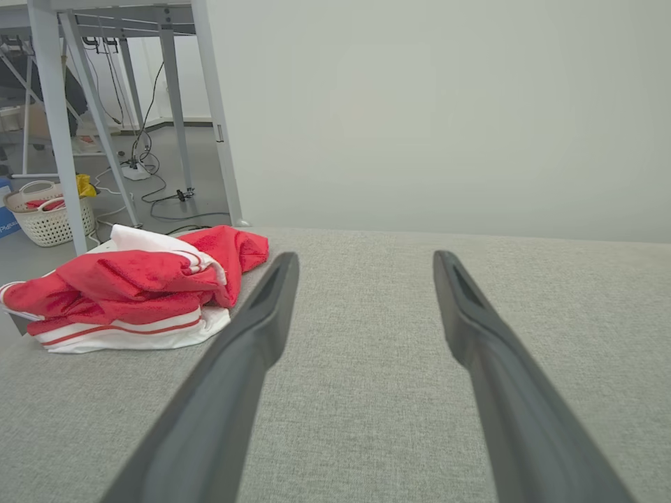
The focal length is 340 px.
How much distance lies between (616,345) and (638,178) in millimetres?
487

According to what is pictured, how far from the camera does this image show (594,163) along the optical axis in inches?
22.70

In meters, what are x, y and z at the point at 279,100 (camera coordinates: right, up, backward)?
(-0.104, 0.287, -0.637)

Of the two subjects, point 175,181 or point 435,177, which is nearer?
point 435,177

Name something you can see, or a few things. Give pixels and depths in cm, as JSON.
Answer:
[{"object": "basket", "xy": [48, 218], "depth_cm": 120.7}, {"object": "garment", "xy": [135, 290], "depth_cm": 26.1}]

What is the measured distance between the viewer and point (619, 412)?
8.67 inches

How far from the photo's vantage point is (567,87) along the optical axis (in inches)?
20.72

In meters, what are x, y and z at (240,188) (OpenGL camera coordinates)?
(-0.208, 0.140, -0.755)

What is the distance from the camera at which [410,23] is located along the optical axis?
1.740ft

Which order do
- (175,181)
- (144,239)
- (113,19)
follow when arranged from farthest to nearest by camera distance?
(175,181) → (113,19) → (144,239)

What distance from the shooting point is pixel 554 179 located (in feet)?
1.983

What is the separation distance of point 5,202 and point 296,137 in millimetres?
1248

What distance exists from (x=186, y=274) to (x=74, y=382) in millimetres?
121

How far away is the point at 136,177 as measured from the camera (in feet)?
6.188

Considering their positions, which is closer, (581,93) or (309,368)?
(309,368)

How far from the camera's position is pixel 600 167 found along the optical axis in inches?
22.70

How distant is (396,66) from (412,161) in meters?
0.169

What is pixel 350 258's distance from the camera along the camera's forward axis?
403mm
